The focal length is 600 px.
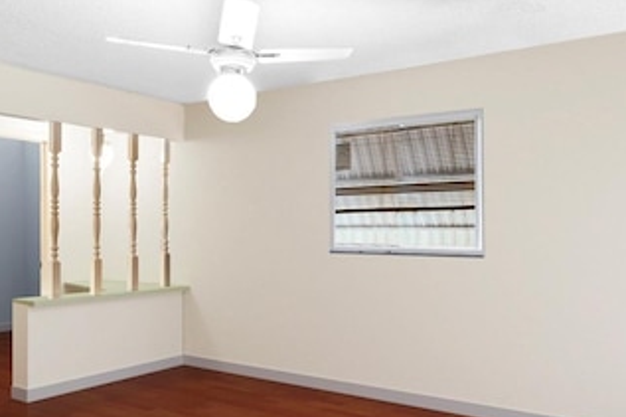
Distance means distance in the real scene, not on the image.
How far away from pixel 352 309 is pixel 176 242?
212cm

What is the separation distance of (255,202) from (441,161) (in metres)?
1.79

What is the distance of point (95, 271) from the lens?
534 centimetres

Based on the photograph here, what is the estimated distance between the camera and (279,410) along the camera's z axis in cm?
440

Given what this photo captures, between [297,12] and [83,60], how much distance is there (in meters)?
1.89

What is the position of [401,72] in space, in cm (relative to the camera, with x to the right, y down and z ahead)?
(69, -104, 474)

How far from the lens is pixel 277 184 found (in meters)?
5.38

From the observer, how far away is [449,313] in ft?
14.3

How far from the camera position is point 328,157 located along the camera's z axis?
16.7 ft

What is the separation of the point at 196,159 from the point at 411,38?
8.96 ft

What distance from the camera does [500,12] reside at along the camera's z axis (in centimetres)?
348

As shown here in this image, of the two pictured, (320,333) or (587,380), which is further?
(320,333)

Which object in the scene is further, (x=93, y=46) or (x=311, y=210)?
(x=311, y=210)

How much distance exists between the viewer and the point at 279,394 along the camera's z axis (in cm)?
485

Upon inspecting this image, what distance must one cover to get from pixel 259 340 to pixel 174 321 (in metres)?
1.00

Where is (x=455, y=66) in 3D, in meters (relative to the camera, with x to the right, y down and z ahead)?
(1.04, -1.02, 4.47)

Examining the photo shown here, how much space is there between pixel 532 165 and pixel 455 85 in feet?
2.73

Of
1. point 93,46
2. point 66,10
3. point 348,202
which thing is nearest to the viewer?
point 66,10

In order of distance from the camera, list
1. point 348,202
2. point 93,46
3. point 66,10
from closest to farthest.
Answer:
point 66,10 → point 93,46 → point 348,202

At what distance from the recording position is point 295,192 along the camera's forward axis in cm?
527

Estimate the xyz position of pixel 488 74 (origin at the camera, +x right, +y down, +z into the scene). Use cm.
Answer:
(124, -93, 430)

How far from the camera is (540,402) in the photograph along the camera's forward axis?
395cm

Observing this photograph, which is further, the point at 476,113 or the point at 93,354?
the point at 93,354
